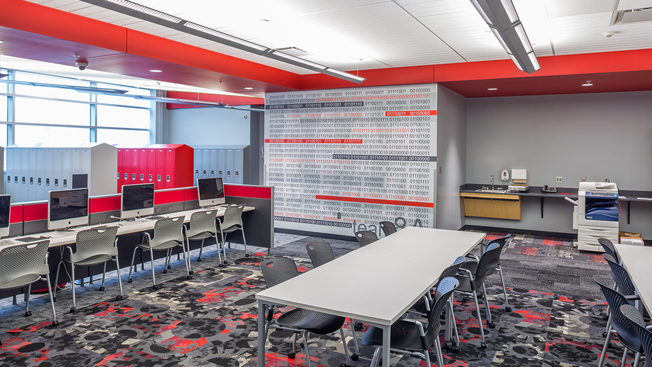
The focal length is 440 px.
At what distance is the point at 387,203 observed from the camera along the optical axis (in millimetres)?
7707

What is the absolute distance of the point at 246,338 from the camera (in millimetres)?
3809

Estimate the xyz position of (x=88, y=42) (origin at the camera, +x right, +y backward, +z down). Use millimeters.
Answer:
(-2506, -4594, -1481)

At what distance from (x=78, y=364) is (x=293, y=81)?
5939 millimetres

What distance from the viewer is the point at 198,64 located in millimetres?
6035

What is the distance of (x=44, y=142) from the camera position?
10070 millimetres

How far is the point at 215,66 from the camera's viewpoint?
20.7 ft

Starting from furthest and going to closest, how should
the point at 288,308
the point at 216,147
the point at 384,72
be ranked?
1. the point at 216,147
2. the point at 384,72
3. the point at 288,308

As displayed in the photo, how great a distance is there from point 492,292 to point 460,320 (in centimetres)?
112

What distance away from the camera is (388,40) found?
5.55 m

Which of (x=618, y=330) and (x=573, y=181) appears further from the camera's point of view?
(x=573, y=181)

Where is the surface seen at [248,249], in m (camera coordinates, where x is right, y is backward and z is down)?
(-1.30, -7.30, 1.11)

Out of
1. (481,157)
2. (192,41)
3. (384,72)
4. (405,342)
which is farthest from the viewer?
(481,157)

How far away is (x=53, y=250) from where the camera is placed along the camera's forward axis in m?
4.86

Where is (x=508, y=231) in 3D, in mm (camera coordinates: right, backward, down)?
(3795, -9070, 1001)

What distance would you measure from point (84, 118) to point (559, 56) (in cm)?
1104

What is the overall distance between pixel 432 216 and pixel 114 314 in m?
4.97

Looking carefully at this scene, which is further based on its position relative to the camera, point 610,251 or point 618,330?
point 610,251

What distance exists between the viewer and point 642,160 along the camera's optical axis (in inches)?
315

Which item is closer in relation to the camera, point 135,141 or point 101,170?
point 101,170

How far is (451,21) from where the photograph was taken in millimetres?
4699

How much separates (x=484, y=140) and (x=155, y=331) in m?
7.62

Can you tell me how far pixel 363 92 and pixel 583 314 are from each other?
4.87m
